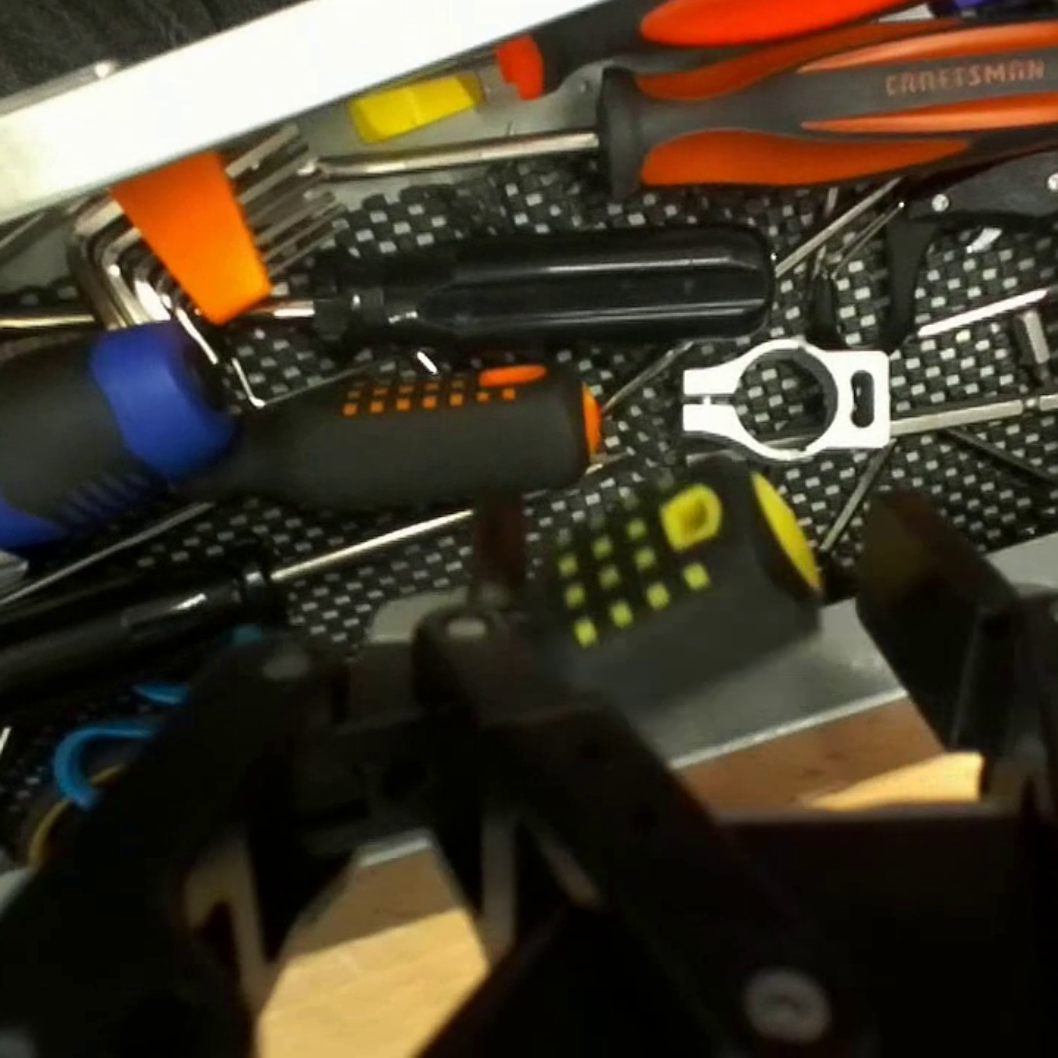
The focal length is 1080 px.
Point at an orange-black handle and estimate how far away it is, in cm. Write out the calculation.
Position in the image: (443, 426)
Edge pixels: (219, 459), (599, 427)
Apparent span = sqrt((599 - 219)^2 + (459 - 427)^2) = 381 px
Actual span: about 10.0 cm
Distance from the camera = focal length * actual span / apparent span = 1080 * 10.0 / 381 = 28.3 cm
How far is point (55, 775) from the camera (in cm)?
33.0
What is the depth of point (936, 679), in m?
0.136
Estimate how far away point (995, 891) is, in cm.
8.5
